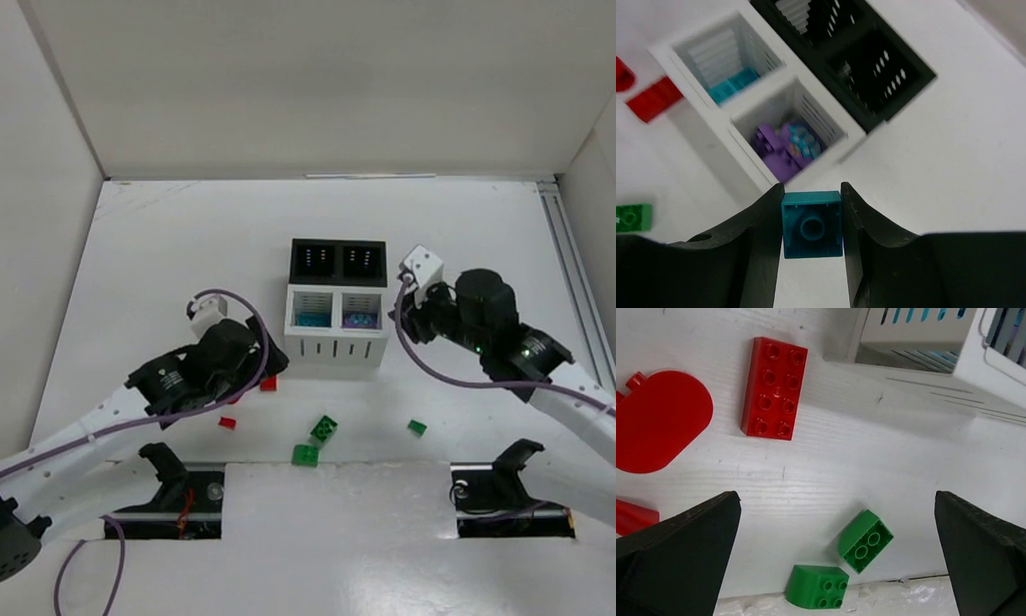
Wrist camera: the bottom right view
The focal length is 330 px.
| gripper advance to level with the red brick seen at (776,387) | 9 cm |
